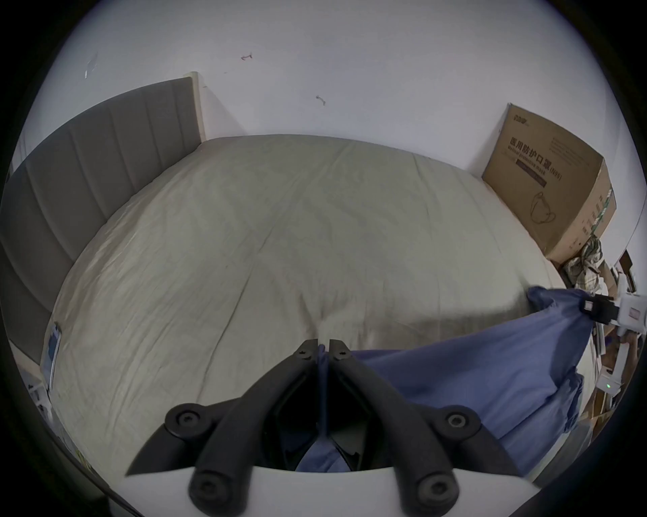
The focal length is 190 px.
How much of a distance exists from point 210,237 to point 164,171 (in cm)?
54.2

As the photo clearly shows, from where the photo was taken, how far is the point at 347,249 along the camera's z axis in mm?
294

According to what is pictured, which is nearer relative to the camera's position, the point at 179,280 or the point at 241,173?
the point at 179,280

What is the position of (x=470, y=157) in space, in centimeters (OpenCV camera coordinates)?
(77.7, -54.3, 71.9)

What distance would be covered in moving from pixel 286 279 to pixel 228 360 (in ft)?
0.411

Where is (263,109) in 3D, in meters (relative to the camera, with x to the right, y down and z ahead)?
(-0.274, -0.681, 0.667)

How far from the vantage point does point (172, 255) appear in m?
0.255

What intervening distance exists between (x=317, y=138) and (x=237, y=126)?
1.367 feet

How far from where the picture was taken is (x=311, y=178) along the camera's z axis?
1.447 feet

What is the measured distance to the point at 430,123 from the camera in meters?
0.645

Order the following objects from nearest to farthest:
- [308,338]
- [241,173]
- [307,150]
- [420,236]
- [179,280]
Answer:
[308,338], [179,280], [420,236], [241,173], [307,150]

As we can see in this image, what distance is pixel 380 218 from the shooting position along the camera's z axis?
0.356 m

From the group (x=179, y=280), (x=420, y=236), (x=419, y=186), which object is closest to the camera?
(x=179, y=280)

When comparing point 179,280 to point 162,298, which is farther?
point 179,280

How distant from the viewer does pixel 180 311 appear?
200mm

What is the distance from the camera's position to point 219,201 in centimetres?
35.5

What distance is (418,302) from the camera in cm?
24.3

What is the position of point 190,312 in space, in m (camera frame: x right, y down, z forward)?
(-0.173, 0.069, 0.202)

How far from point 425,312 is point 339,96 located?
85.8cm

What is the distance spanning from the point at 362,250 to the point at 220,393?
0.272 m

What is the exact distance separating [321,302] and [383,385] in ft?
0.563

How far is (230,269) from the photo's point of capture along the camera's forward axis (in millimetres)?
251

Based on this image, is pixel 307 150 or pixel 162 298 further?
pixel 307 150
